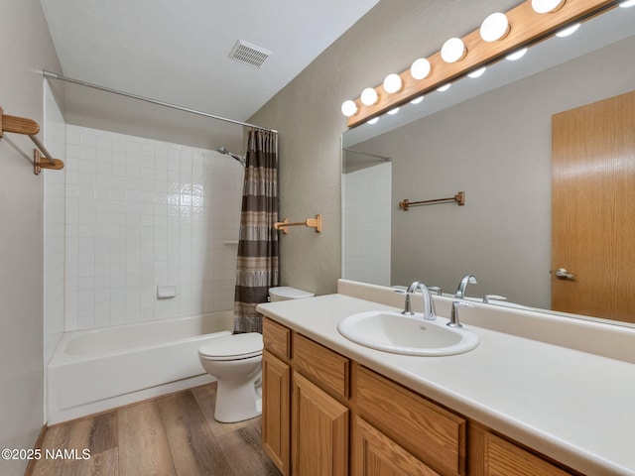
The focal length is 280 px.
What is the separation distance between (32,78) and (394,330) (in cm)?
218

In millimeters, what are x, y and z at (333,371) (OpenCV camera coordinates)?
(55, 452, 943)

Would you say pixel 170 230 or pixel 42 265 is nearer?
pixel 42 265

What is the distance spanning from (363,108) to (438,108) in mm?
457

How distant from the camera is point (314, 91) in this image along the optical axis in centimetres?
201

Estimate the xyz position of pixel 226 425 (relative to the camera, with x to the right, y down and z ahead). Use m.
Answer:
(-0.56, 1.16, 1.72)

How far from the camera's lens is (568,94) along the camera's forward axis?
2.95ft

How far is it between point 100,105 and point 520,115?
3.07 meters

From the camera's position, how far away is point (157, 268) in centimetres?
267

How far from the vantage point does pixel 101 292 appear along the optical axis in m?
2.40

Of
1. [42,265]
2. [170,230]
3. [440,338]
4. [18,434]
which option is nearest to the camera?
[440,338]

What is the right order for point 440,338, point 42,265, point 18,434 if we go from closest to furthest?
point 440,338 < point 18,434 < point 42,265

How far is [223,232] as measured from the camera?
304cm

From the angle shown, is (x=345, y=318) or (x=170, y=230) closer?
(x=345, y=318)

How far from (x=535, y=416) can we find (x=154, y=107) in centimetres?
328

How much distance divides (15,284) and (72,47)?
1.66 m

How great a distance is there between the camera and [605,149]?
0.83 m

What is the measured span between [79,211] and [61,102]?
0.84 m

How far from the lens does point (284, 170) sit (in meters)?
2.39

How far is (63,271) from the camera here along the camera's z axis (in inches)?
87.0

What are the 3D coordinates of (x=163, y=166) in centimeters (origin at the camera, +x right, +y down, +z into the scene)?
(-150, -70, 270)

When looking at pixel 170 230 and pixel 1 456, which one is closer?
pixel 1 456

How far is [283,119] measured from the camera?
2.37m
